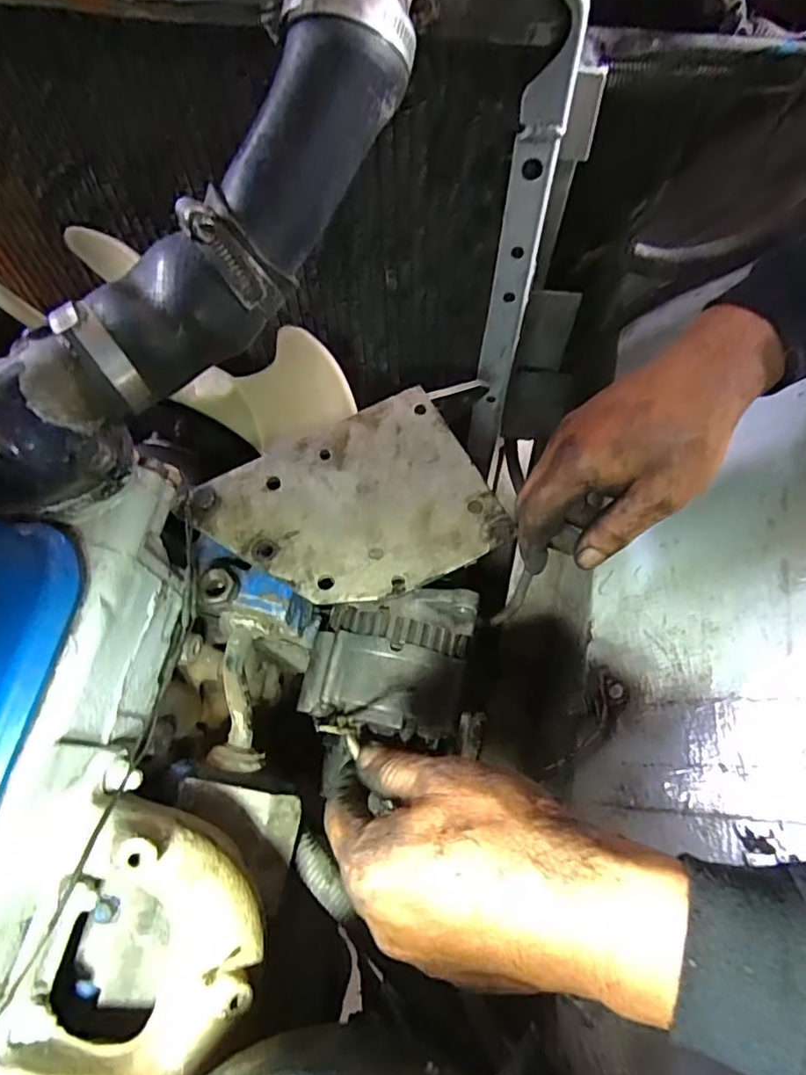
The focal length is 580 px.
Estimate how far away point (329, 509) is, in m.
0.395
